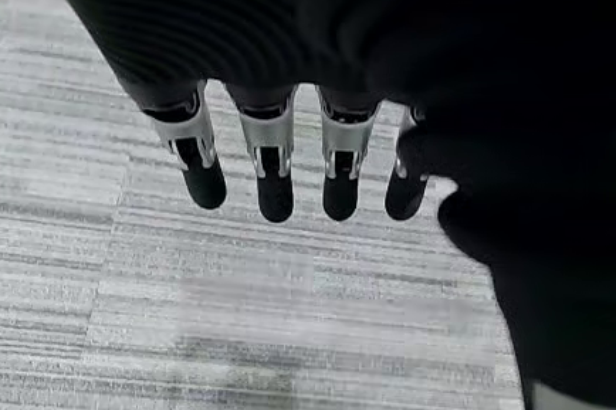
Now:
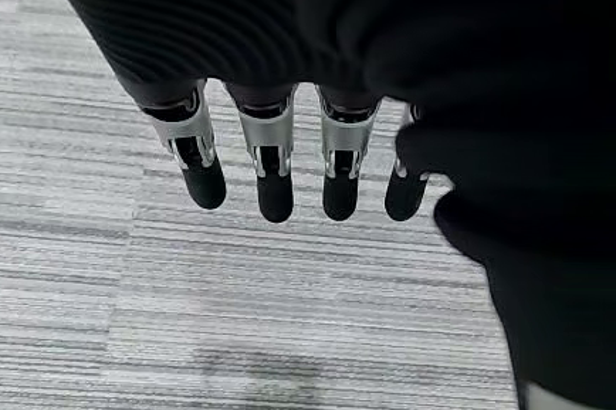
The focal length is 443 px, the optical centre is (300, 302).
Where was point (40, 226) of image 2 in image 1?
[23, 208]
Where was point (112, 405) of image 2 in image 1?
[92, 388]
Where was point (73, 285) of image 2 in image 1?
[55, 269]
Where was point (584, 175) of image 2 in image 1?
on the gripper
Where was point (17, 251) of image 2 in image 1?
out of view
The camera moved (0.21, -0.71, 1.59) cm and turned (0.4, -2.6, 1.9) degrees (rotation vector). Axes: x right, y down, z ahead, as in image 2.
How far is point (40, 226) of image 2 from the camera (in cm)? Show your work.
Same point in image 1: (23, 208)
Lens distortion: small
With the camera's turn undone = (23, 208) rotated by (-0.4, 2.6, -1.9) degrees = (48, 222)
Disparity in x = 48 − 40 = 8 px, too small to triangulate
Depth by eye ≈ 59.5 cm
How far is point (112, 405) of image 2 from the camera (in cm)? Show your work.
Same point in image 1: (92, 388)
Lens distortion: small
With the camera's turn undone = (92, 388) rotated by (-0.4, 2.6, -1.9) degrees = (119, 396)
Disparity in y = 396 − 405 = -9 px, too small to triangulate
Depth by eye ≈ 52.5 cm
